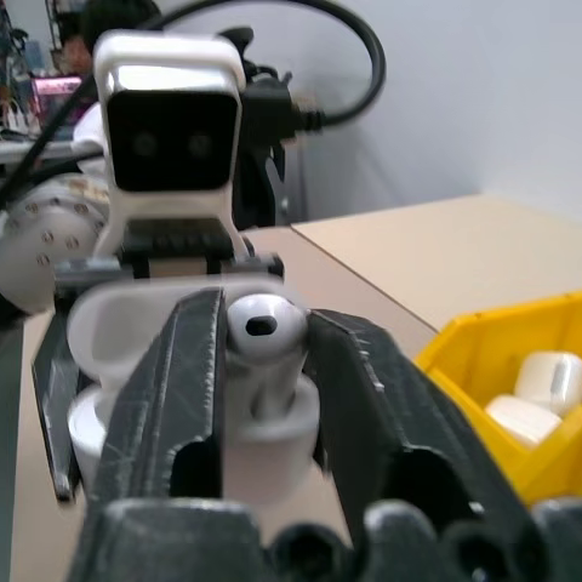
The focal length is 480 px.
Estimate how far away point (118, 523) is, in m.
0.049
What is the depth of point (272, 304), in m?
0.103
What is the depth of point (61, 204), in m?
0.223
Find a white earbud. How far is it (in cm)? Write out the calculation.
Pixel: (266, 326)
Edges: (265, 419), (268, 295)
Apparent span = √((268 − 265)² + (419 − 295)²) = 124 px
Real span ≈ 2.8 cm
Distance = focal length × real span ÷ apparent span = 480 × 2.8 ÷ 124 = 10.8 cm
